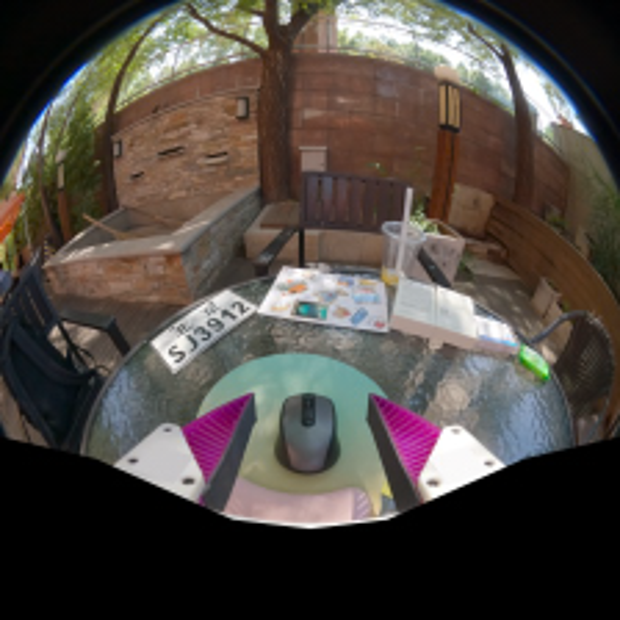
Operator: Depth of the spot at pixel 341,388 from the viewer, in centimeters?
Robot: 28.2
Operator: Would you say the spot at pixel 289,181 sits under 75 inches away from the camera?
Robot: no
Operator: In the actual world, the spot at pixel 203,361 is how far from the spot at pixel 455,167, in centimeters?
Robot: 223.3
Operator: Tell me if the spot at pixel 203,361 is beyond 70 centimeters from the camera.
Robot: no
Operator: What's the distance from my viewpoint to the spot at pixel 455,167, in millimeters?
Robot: 1507
